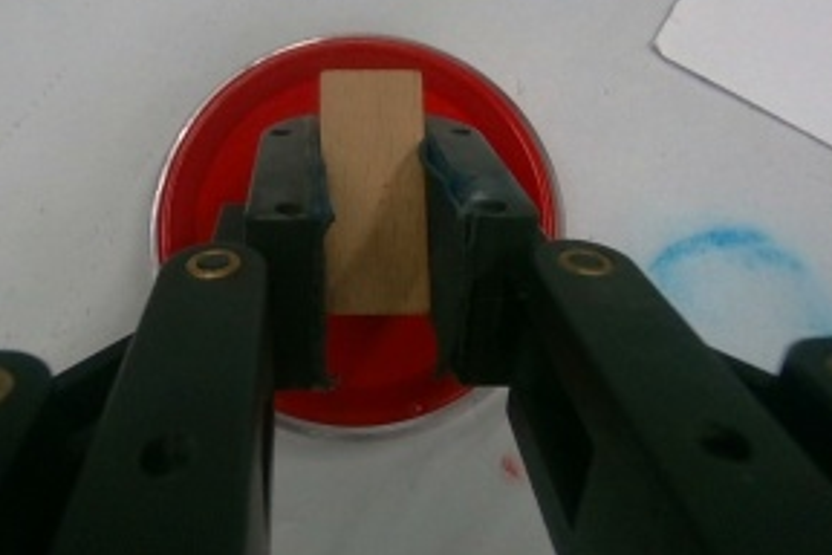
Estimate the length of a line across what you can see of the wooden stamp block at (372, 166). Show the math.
True size ≈ 4.0 cm
Endpoints: (370, 69), (377, 315)
Size in pixels = √((377 - 370)² + (315 - 69)²) = 246 px
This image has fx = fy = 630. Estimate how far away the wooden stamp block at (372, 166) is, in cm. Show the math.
Depth = focal length · true size / size in pixels = 630 · 4.0 / 246 = 10.2 cm
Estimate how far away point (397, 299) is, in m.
0.10
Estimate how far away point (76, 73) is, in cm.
14.6
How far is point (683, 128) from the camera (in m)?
0.14
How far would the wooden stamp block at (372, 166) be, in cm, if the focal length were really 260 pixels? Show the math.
Depth = focal length · true size / size in pixels = 260 · 4.0 / 246 = 4.2 cm
